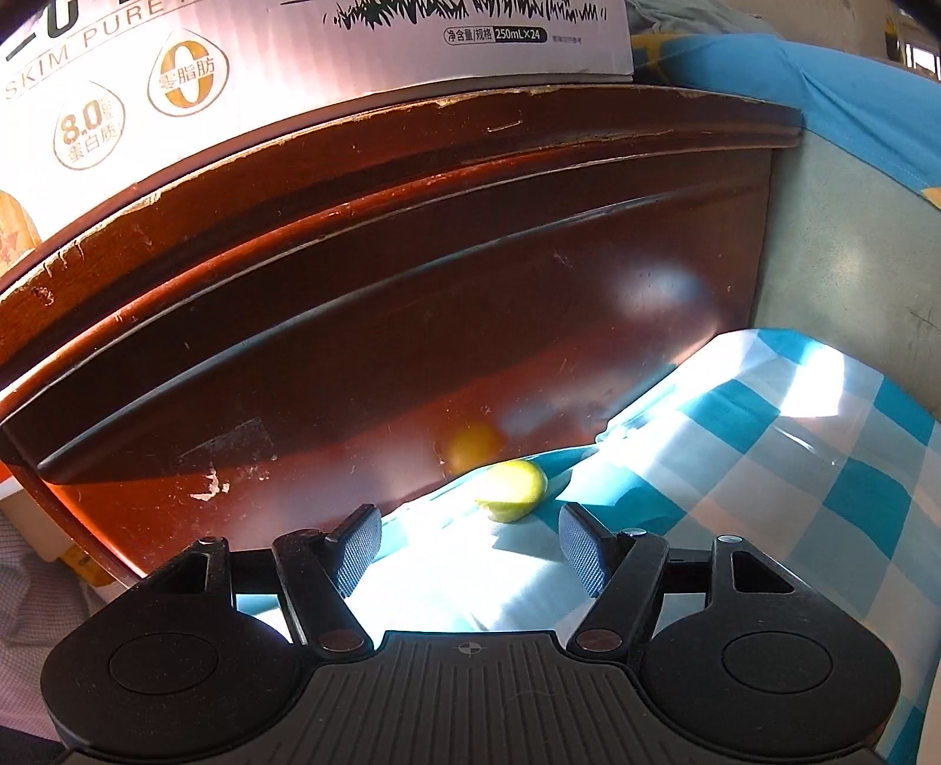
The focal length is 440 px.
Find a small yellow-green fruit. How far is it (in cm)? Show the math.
Pixel: (513, 482)
Opposite edges: (486, 511), (537, 465)
Apparent span = √((537 − 486)² + (511 − 465)²) = 69 px
Physical span ≈ 3.3 cm
Depth = focal length × physical span ÷ apparent span = 440 × 3.3 ÷ 69 = 21.0 cm
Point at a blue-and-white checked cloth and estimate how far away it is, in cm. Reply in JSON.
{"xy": [782, 471], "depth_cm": 19.7}
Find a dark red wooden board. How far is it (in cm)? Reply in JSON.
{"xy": [365, 329], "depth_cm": 13.9}
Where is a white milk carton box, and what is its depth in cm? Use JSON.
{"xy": [282, 53], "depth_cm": 10.9}
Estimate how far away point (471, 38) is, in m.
0.14
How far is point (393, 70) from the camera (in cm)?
13.3
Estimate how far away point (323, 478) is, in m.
0.16
